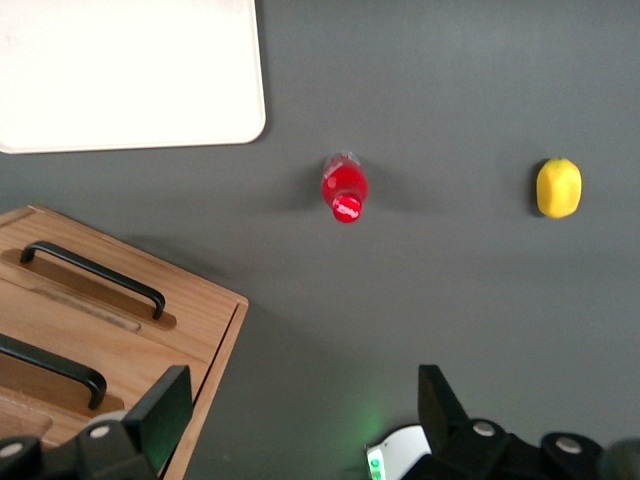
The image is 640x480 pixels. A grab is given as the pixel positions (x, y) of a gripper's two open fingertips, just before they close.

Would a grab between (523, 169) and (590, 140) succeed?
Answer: No

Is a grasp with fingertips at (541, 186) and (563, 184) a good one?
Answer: No

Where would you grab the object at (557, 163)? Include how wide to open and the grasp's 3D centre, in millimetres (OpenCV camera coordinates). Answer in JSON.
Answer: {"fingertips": [[521, 188], [584, 181]], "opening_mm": 86, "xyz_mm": [310, -75, 520]}

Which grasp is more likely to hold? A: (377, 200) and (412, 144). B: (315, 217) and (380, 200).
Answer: B

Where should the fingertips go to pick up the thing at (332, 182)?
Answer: [[320, 213], [369, 184]]

